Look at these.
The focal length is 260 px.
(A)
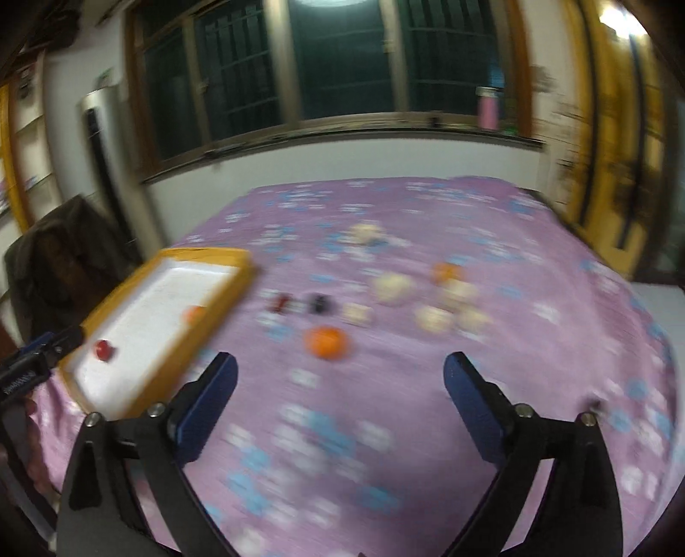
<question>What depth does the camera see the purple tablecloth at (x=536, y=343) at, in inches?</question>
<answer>8.2 in.</answer>
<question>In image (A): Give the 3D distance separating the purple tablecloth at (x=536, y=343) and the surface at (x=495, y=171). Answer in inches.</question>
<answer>47.5 in.</answer>
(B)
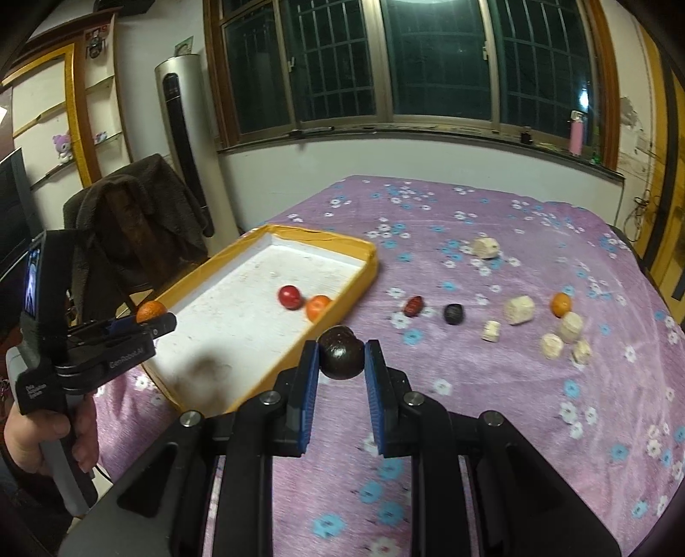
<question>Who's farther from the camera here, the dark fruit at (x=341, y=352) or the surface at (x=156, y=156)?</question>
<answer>The surface at (x=156, y=156).</answer>
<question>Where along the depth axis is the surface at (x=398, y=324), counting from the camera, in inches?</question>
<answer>11.4 in.</answer>
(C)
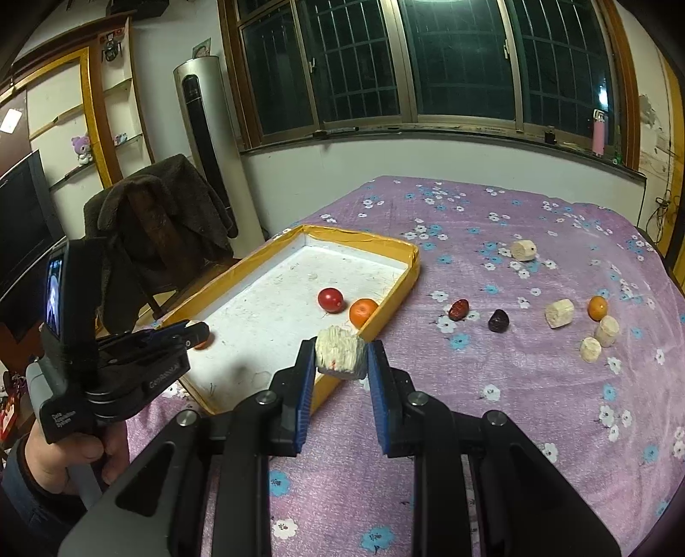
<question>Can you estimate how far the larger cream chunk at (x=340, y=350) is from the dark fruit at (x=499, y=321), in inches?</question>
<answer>8.6 in.</answer>
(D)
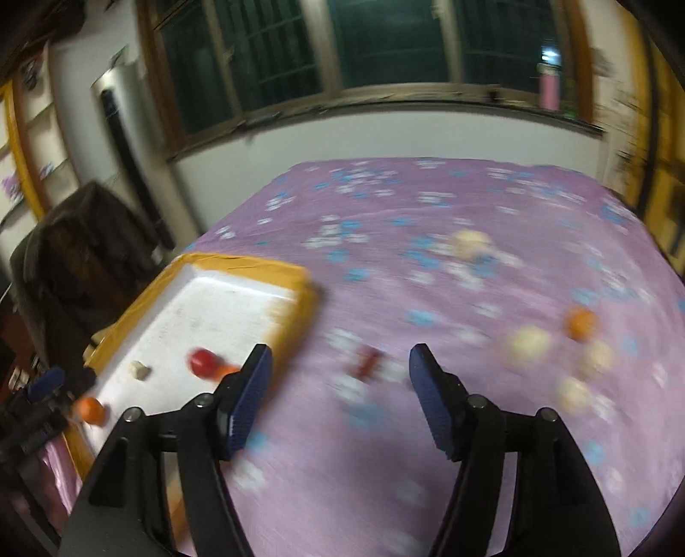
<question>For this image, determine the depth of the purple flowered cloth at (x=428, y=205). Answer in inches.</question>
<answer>14.9 in.</answer>
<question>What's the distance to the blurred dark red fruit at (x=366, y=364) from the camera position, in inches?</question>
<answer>7.8 in.</answer>
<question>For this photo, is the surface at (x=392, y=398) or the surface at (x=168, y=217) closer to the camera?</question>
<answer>The surface at (x=392, y=398).</answer>
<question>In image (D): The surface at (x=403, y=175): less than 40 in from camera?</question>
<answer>Yes.</answer>
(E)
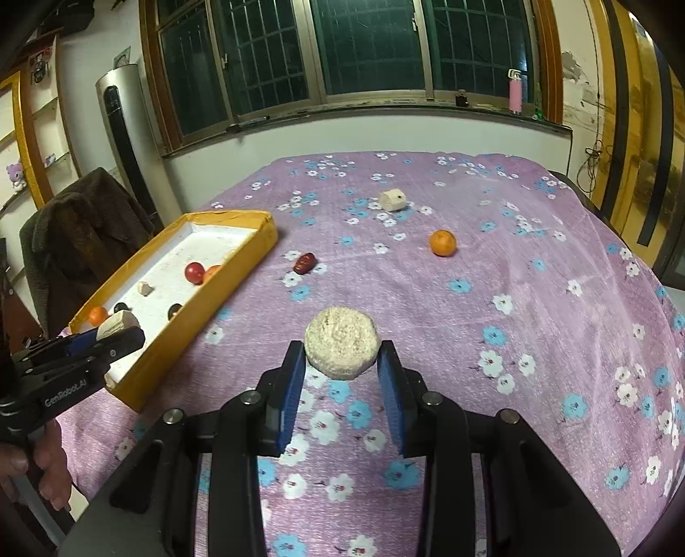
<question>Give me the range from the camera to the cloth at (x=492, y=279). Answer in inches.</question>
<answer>9.7 in.</answer>
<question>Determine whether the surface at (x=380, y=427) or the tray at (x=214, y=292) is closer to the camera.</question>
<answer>The surface at (x=380, y=427).</answer>
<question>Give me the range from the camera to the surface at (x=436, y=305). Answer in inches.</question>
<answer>9.3 in.</answer>
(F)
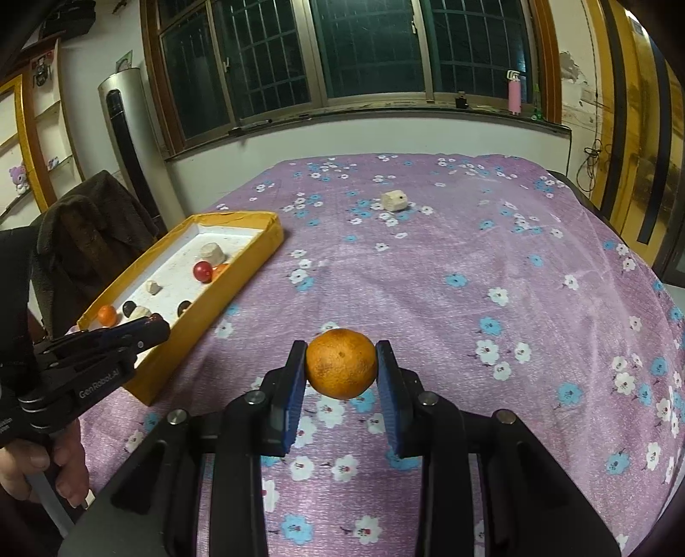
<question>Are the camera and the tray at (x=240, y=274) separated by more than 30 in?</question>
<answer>No.</answer>
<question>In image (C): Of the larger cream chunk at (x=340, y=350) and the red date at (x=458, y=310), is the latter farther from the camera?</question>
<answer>Yes.</answer>
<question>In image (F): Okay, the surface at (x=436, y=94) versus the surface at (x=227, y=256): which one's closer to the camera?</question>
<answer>The surface at (x=227, y=256).</answer>
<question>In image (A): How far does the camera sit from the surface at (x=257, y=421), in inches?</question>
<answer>7.7 in.</answer>
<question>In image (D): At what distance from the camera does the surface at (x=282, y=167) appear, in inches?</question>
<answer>53.1 in.</answer>
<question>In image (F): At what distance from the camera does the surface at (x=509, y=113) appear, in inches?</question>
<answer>33.6 in.</answer>
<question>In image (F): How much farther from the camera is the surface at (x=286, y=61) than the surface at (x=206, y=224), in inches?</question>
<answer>28.6 in.</answer>
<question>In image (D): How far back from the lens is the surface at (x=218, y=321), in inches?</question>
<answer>10.7 in.</answer>
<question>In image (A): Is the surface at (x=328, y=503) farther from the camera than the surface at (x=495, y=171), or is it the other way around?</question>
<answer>The surface at (x=495, y=171).</answer>
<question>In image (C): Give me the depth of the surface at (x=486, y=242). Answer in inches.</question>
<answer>15.3 in.</answer>
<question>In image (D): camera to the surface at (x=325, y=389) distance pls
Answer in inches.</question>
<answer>7.7 in.</answer>
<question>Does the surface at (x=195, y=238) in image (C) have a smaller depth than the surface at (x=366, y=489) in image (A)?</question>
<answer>No.</answer>
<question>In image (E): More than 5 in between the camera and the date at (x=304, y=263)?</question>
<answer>Yes.</answer>
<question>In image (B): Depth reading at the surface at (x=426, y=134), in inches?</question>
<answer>43.5 in.</answer>
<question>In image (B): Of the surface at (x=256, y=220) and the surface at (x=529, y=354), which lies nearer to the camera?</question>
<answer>The surface at (x=529, y=354).</answer>
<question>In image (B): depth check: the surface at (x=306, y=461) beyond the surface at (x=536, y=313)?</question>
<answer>No.</answer>
